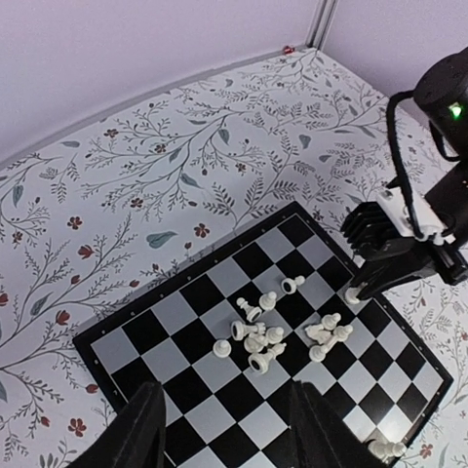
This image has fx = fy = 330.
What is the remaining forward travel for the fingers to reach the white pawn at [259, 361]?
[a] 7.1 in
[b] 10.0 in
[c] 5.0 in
[c]

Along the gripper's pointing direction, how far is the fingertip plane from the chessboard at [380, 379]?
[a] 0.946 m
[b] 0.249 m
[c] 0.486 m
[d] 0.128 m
[d]

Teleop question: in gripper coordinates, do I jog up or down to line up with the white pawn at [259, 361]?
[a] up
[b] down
[b]

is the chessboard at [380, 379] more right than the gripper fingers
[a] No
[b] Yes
[b]

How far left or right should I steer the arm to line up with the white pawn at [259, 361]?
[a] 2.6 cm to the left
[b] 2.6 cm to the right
[b]

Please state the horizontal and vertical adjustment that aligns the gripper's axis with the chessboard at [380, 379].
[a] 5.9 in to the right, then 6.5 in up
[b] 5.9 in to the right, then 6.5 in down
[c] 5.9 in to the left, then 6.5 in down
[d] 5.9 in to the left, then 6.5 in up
[b]

